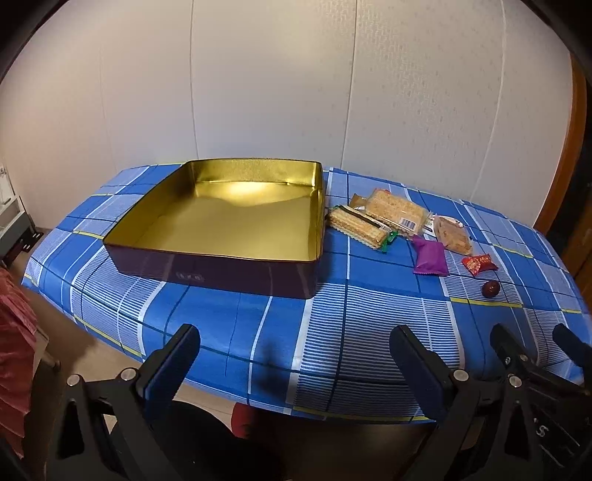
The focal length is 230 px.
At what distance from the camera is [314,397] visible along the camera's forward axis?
0.173 m

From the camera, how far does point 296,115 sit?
453 millimetres

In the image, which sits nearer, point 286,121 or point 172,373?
point 172,373

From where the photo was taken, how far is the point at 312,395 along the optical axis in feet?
0.567

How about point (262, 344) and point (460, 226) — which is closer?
point (262, 344)

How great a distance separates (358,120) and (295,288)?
1.417ft

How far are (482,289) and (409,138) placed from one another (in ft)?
1.255

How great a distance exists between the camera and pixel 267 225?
0.321m

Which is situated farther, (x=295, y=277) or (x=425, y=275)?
(x=425, y=275)

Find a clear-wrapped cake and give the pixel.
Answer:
[453, 235]

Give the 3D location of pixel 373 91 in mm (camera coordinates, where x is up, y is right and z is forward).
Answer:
(366, 172, 385)

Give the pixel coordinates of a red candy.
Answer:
(479, 263)

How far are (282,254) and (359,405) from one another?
189 millimetres

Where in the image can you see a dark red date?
(491, 288)

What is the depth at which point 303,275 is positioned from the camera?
201 mm

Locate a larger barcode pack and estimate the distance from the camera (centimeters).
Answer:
(400, 211), 32.6 centimeters

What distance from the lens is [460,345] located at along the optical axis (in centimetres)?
18.6

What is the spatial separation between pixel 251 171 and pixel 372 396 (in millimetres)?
411

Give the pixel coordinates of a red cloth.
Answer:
[15,355]

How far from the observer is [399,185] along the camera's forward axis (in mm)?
464

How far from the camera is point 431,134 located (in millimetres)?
416

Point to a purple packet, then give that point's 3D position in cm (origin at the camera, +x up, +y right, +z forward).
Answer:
(429, 257), at (-0.1, 17.3, 25.7)

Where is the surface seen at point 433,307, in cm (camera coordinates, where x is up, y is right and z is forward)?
(-5.8, 15.8, 22.3)
